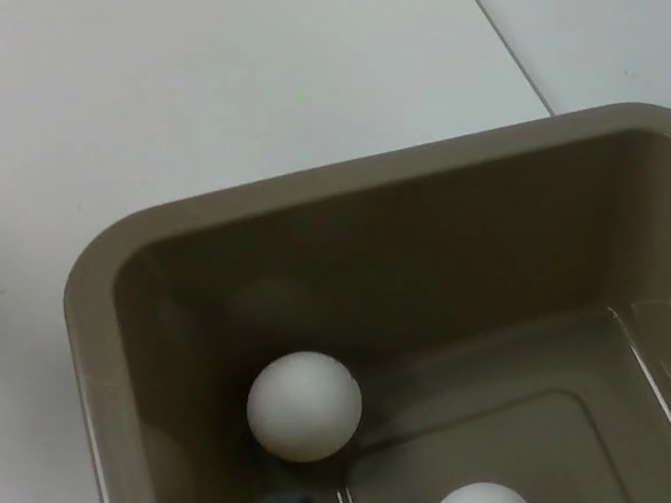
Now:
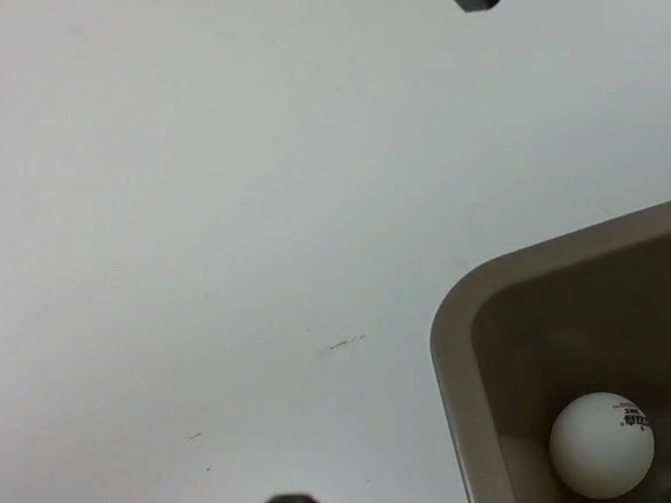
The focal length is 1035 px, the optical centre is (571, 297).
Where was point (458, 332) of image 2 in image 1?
[98, 287]
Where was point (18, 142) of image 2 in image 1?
out of view
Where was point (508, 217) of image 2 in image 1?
[188, 168]
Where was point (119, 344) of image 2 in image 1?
out of view
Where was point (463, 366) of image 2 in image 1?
[103, 324]
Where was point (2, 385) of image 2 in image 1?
out of view
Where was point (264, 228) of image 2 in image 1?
out of view
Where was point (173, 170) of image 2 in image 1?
out of view
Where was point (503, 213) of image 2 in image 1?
[183, 163]
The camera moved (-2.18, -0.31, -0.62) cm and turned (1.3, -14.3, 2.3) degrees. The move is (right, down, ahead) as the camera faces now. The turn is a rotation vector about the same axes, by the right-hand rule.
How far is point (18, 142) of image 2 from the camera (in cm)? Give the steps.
Same point in image 1: out of view, so can't triangulate
Estimated depth ≈ 56.5 cm
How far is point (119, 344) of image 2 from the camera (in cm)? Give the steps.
Same point in image 1: out of view, so can't triangulate
Estimated depth ≈ 47.5 cm
